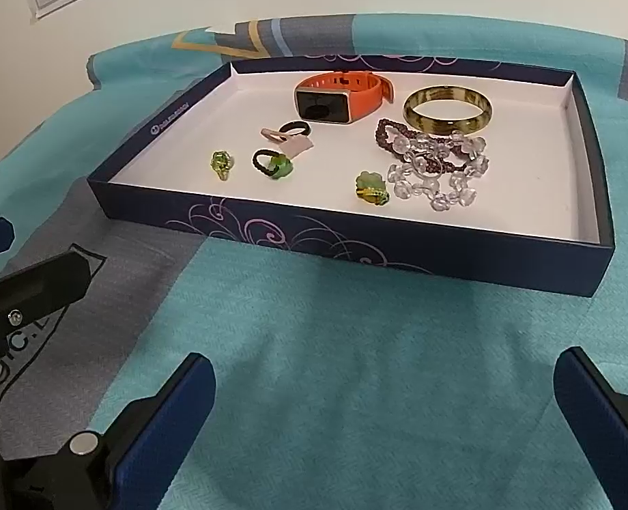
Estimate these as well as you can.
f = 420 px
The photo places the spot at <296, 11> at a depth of 39 cm.
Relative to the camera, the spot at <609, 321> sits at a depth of 14 cm.
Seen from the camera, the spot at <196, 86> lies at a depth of 33 cm.
